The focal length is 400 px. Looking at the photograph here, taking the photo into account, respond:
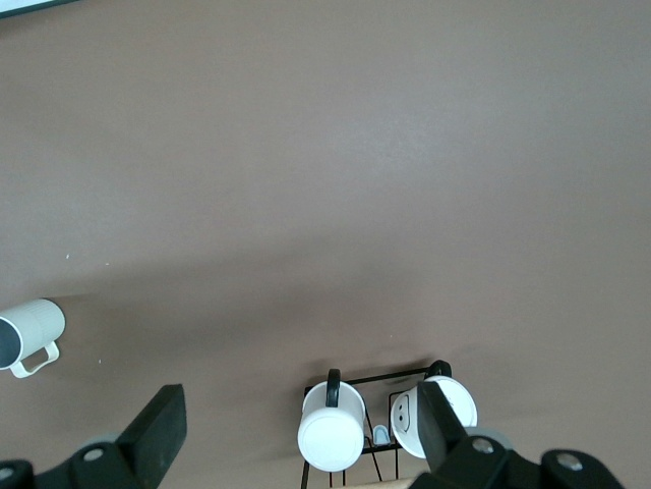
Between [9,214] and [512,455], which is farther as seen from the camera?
[9,214]

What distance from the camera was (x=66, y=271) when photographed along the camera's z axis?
641mm

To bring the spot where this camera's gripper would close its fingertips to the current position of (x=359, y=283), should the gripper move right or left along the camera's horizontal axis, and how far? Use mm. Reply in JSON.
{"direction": "right", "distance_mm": 61}

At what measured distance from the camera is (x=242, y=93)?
0.586 m

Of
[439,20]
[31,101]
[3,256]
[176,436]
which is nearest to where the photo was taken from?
[176,436]

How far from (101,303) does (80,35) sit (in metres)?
0.414

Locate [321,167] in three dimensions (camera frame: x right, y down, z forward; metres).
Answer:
(-0.009, -0.119, 0.599)

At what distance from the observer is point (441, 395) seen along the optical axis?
134 millimetres

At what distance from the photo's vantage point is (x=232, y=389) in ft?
2.171

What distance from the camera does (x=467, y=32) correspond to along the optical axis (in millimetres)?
561

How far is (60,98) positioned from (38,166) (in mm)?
113

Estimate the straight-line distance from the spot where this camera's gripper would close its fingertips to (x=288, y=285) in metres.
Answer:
0.469

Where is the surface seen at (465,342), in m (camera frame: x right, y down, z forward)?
(0.222, 0.156, 0.633)

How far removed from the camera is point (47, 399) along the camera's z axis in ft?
2.226

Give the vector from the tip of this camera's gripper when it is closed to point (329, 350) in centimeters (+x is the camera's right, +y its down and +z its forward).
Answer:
(1.2, 11.2, 48.1)

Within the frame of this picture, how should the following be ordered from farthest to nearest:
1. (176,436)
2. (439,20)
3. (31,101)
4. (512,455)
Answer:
1. (31,101)
2. (439,20)
3. (176,436)
4. (512,455)

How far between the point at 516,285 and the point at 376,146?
0.308m

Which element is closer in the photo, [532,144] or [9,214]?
[532,144]

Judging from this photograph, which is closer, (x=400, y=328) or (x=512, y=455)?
(x=512, y=455)

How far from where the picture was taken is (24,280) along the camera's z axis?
0.645m

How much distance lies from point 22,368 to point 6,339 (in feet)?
0.300

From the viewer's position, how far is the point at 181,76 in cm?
58.5

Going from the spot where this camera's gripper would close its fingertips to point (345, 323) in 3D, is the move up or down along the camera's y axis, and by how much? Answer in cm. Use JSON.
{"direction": "down", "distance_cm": 6.5}

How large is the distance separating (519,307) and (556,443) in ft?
0.823

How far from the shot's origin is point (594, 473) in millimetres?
91

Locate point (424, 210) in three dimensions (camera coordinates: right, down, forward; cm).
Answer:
(14.8, -5.5, 60.3)
